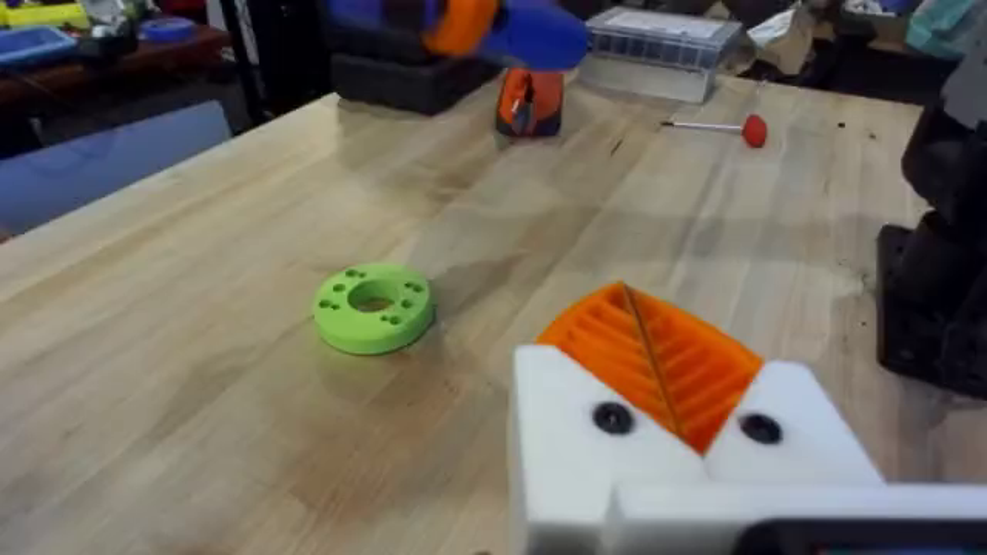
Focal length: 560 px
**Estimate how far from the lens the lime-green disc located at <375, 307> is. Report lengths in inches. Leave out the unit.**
17

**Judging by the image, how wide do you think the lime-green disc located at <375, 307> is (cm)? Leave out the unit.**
9

